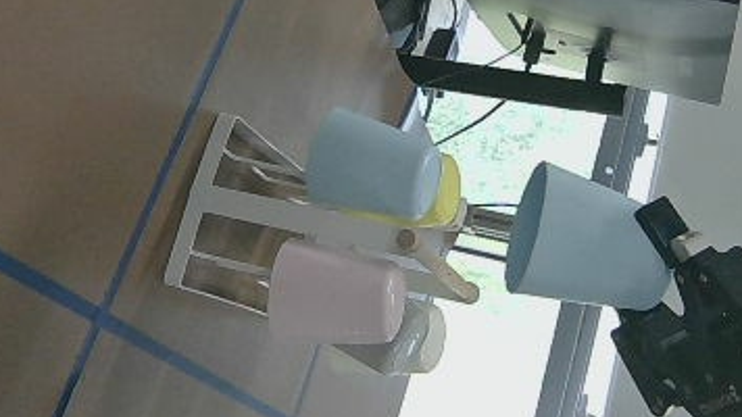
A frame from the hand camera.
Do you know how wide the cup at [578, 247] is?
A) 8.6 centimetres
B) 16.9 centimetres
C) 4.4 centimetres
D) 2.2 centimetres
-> A
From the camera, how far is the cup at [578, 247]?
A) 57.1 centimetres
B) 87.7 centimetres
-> A
